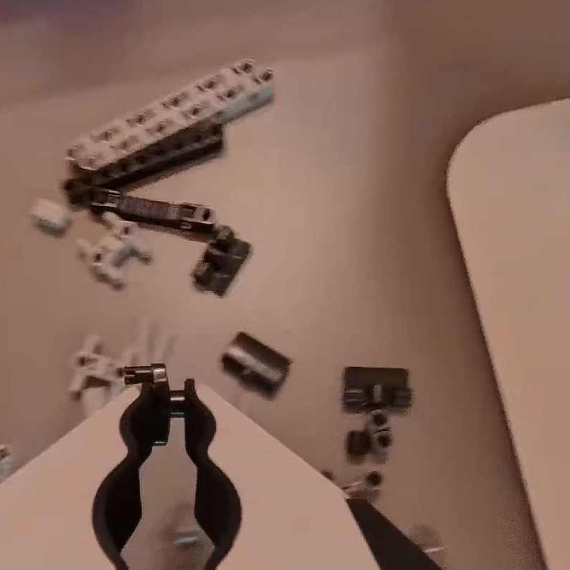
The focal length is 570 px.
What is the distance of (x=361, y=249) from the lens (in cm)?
25.1

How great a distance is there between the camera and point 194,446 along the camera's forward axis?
0.119m

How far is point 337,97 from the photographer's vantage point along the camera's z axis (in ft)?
0.912

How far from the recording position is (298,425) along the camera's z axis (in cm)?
22.0

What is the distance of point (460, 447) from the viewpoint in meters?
0.221

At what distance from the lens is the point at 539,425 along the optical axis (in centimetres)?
22.3

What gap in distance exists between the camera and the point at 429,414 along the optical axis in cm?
22.5
